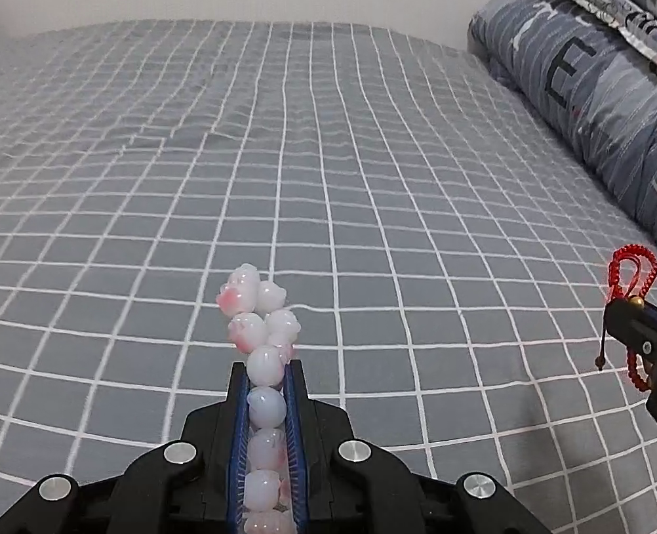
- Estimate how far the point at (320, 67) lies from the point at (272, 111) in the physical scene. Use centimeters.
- 24.2 centimeters.
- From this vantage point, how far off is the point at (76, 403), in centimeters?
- 19.2 centimeters.
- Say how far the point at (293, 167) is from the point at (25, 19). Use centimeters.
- 102.6 centimeters.
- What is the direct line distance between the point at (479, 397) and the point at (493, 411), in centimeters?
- 1.4 centimeters.
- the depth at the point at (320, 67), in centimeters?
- 74.2 centimeters.
